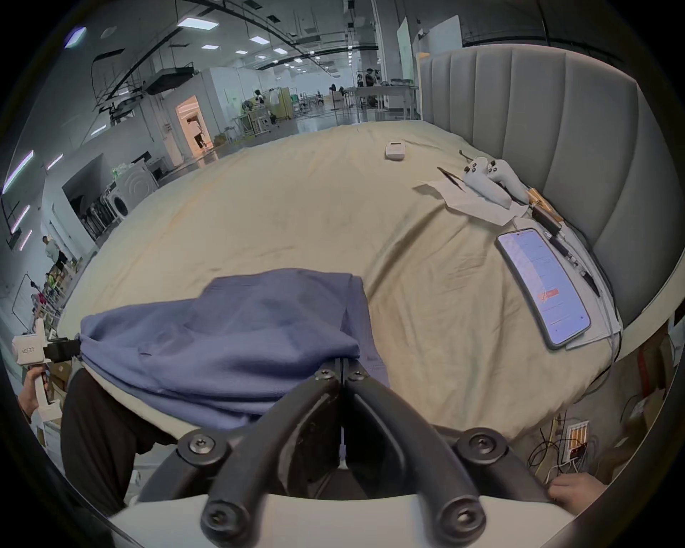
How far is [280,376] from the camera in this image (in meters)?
0.124

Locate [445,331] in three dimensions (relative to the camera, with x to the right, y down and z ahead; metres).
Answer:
(0.093, 0.052, 0.164)

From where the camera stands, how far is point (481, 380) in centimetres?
12.7

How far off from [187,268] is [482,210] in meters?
0.493

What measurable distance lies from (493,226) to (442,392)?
0.248 metres

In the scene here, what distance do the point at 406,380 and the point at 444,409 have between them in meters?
0.040

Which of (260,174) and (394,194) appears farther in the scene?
(260,174)

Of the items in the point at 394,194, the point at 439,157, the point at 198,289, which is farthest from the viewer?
the point at 439,157

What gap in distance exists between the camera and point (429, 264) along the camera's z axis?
0.709 ft

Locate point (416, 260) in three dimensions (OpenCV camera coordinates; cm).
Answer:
(8.4, -1.5, 22.1)

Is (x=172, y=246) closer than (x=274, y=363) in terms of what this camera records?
No

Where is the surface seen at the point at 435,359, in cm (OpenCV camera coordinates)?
(7.8, 7.2, 15.0)

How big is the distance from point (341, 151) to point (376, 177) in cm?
22.4

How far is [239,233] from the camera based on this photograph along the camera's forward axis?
1.027 ft

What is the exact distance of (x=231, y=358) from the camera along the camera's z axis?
0.422 ft

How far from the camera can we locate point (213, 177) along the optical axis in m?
0.617

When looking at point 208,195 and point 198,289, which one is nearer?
point 198,289

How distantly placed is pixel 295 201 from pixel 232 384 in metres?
0.312

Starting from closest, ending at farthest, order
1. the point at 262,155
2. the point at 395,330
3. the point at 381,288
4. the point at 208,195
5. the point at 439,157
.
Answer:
1. the point at 395,330
2. the point at 381,288
3. the point at 439,157
4. the point at 208,195
5. the point at 262,155

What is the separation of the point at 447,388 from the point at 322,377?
11.4cm

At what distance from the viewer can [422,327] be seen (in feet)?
0.560

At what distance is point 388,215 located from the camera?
28.2 cm

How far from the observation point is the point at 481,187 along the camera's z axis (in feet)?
0.959
